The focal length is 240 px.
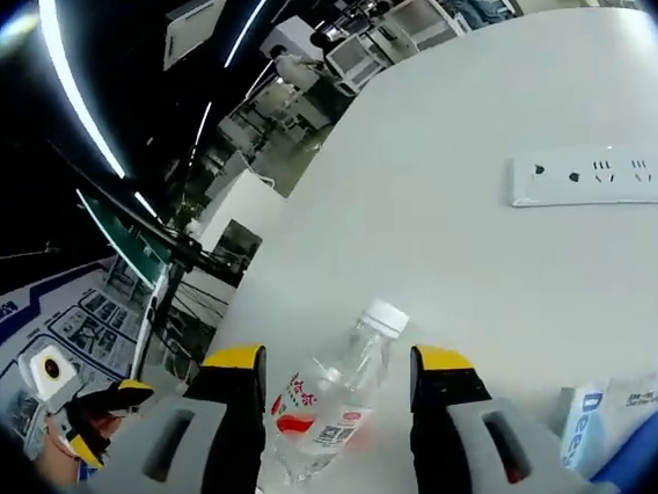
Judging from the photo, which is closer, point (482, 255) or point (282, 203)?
point (482, 255)

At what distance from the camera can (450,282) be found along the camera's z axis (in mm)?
158

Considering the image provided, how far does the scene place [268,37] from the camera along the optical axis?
365.6cm

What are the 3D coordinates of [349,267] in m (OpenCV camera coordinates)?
(0.021, 0.021, 0.251)

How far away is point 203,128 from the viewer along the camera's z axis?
419.6cm

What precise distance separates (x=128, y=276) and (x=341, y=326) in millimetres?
5643

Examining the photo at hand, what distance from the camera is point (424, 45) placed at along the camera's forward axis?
1.350 metres

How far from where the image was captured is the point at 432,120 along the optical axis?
281 millimetres

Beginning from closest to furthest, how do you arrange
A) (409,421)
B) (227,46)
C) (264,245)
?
(409,421)
(264,245)
(227,46)

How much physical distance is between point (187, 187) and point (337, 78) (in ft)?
12.700

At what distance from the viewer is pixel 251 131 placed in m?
4.632

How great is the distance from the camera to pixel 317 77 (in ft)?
8.733

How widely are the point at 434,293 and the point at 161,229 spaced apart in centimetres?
58.5

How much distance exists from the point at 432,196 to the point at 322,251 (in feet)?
0.491

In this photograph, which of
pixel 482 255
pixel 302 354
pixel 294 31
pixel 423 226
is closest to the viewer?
pixel 482 255

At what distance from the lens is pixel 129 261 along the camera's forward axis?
0.325m

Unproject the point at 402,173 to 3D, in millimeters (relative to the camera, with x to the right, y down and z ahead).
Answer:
(86, -86, 269)

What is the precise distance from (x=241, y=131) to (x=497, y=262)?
5432mm

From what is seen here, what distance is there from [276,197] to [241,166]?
766 mm

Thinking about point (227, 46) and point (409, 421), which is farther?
point (227, 46)

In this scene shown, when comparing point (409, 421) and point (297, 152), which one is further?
point (297, 152)

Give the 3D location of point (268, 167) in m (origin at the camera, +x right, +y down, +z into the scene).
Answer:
(-1.269, -1.643, 4.800)

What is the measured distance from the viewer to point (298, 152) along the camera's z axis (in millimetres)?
3973
